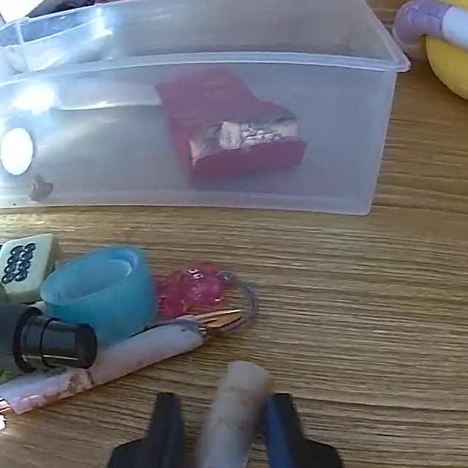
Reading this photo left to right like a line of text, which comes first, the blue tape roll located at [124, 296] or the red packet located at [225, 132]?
the blue tape roll

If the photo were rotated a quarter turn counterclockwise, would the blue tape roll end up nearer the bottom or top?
bottom

